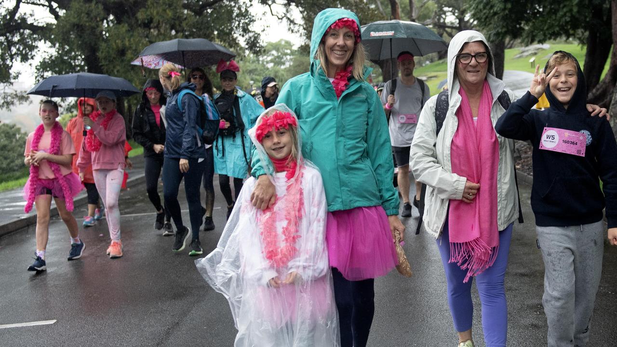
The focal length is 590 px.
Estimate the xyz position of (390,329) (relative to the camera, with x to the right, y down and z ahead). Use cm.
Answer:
(60, 115, 436)

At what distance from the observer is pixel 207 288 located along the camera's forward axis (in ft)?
18.6

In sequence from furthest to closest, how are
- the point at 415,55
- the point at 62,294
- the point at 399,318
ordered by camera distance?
the point at 415,55 → the point at 62,294 → the point at 399,318

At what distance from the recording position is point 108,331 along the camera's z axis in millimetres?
4684

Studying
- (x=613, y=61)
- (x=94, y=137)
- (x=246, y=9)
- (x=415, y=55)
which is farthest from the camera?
(x=246, y=9)

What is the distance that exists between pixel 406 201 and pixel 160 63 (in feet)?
13.9

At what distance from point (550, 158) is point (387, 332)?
5.71 ft

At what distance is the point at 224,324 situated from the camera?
4.68 m

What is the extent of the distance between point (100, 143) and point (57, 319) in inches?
109

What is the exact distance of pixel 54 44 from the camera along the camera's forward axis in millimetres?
19125

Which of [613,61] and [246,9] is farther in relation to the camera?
[246,9]

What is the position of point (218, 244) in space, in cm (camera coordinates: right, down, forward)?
(-52, 41, 345)

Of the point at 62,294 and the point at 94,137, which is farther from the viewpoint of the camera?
the point at 94,137

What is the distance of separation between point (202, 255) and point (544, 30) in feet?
32.1

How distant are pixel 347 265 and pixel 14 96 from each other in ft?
84.8

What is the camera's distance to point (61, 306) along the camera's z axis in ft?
17.8

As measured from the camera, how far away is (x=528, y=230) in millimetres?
7199

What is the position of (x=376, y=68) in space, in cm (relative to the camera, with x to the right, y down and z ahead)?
(756, -1168, 6594)

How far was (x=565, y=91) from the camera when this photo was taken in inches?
133

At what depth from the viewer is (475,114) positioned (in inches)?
142

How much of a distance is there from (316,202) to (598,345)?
2194 mm

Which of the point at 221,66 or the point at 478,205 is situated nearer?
the point at 478,205

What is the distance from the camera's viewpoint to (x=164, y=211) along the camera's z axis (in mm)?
8680
